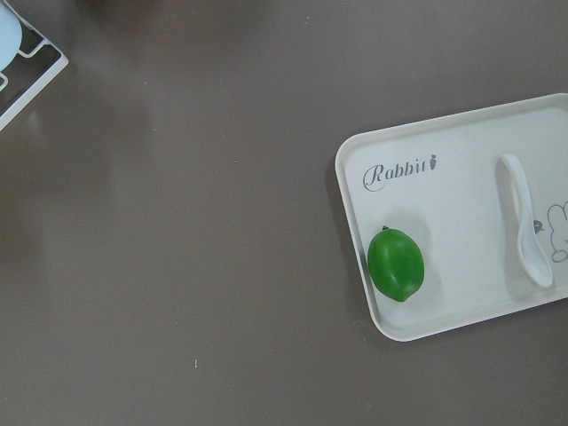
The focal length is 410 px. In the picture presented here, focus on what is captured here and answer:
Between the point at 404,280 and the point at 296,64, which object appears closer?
the point at 404,280

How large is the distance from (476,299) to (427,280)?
0.186ft

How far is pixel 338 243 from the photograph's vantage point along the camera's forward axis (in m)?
0.43

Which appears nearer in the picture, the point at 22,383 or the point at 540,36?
the point at 22,383

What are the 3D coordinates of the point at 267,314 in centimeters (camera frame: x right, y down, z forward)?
(-1.7, 10.1, 41.9)

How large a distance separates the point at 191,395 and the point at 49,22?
415 millimetres

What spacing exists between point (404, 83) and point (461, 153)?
10.0 centimetres

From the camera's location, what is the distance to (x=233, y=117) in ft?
1.45

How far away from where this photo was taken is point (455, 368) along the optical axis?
42.9 cm

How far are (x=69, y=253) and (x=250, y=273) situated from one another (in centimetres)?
18.0

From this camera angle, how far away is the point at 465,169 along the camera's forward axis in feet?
1.50

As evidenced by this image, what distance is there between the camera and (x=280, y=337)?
0.42 meters

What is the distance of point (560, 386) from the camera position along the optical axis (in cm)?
43.7

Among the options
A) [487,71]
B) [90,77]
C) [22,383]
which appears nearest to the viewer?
[22,383]

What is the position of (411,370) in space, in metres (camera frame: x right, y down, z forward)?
(0.131, 0.160, 0.425)

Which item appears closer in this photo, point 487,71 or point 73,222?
point 73,222

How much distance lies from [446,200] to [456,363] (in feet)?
0.57

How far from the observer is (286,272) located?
0.43 metres

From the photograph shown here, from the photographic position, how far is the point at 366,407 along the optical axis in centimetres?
41.6

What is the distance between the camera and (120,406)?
39.5cm

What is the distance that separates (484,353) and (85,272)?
1.369 feet

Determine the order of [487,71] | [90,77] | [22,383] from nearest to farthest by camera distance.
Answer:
[22,383]
[90,77]
[487,71]

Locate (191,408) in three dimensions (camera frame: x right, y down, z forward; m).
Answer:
(-0.090, 0.188, 0.401)
